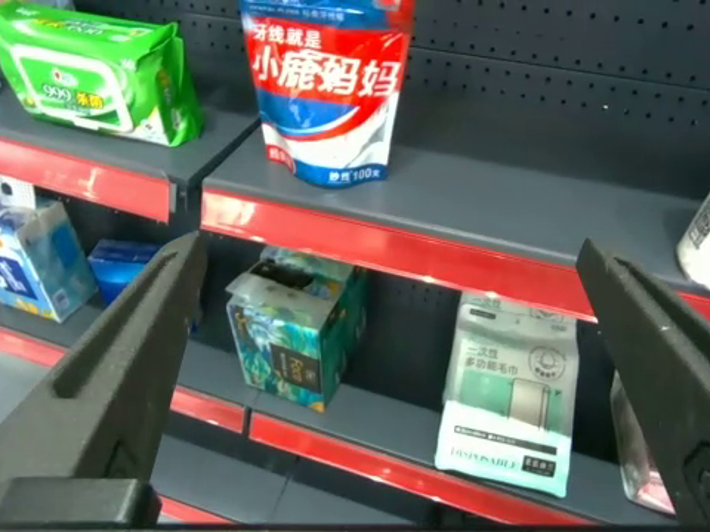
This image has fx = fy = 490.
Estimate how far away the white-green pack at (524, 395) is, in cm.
63.8
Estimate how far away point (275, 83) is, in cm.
41.6
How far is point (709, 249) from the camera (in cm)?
35.8
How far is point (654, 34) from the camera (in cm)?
50.2
